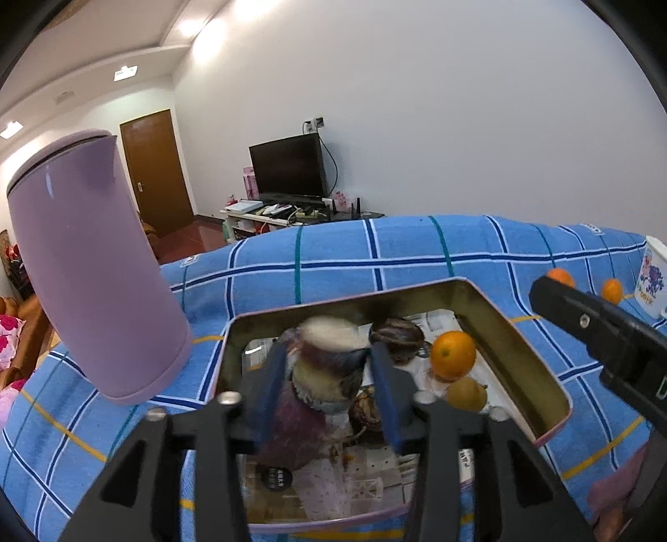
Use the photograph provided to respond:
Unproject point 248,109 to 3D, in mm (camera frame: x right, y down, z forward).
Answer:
(-711, -1597, 1843)

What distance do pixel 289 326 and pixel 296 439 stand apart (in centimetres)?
10.7

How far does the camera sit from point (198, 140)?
2.710m

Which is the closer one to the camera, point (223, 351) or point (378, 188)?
point (223, 351)

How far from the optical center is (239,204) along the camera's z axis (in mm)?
2120

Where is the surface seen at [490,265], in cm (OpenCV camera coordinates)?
(17.9, -2.2, 23.8)

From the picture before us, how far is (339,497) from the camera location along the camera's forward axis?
109 mm

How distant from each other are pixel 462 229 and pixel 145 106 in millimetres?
4664

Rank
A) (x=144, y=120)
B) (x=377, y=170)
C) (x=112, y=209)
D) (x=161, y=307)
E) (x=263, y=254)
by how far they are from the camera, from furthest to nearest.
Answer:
(x=144, y=120)
(x=377, y=170)
(x=263, y=254)
(x=161, y=307)
(x=112, y=209)

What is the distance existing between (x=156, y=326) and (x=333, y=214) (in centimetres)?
137.5

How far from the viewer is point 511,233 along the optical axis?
0.802ft

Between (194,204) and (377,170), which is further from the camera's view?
(194,204)

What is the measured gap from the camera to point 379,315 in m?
0.212

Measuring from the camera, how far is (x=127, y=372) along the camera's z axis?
0.525 feet

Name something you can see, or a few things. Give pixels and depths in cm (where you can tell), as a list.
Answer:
- rectangular metal tray (517, 346): 13.7 cm
- dark brown wrinkled fruit (396, 333): 17.8 cm
- white printed cup (653, 274)
- blue checked cloth (375, 259): 25.6 cm
- lid (53, 147)
- dull purple rounded fruit (291, 425): 10.7 cm

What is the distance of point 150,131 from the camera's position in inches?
107.60

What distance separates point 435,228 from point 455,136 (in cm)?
111.0

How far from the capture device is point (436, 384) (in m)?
0.167
